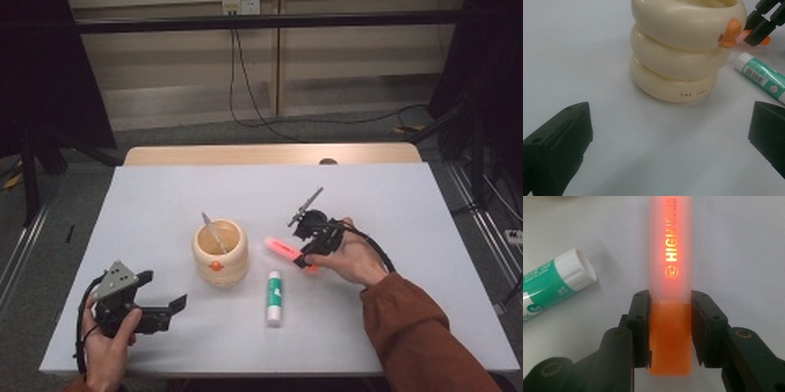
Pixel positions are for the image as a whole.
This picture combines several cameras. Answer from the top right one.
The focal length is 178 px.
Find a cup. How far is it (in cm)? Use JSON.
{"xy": [684, 49], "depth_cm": 14.2}
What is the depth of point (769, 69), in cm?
22.0
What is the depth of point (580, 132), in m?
0.077
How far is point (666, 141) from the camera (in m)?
0.164
